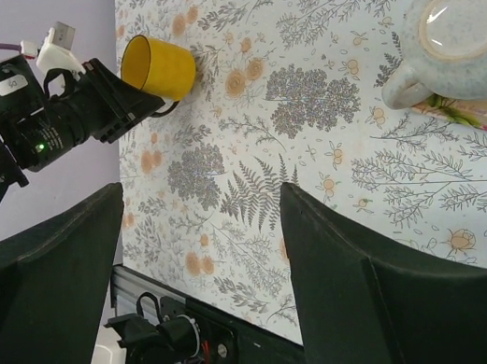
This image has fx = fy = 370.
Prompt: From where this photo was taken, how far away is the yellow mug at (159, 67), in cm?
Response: Around 51.0 centimetres

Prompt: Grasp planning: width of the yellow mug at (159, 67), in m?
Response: Around 0.078 metres

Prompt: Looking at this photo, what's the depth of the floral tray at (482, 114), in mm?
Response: Around 294 millimetres

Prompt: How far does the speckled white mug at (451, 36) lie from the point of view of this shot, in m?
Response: Around 0.235 metres

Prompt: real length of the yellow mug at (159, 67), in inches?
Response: Around 4.5 inches

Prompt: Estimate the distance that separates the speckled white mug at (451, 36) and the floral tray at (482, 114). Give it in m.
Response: Around 0.099 metres

